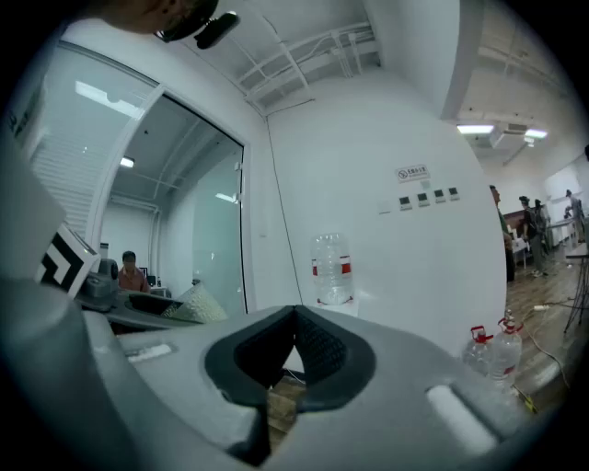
Please determine whether the spot at 406,329 is closer to the camera than the spot at 224,177.
Answer: yes
Depth order question: does the spot at 282,178 come after the spot at 375,254 going away from the camera?
Answer: yes
Depth of the spot at 219,161 minus depth of the spot at 248,195?
Answer: around 0.26 m
How far does the spot at 410,252 sit from the spot at 224,177?
Answer: around 1.82 m
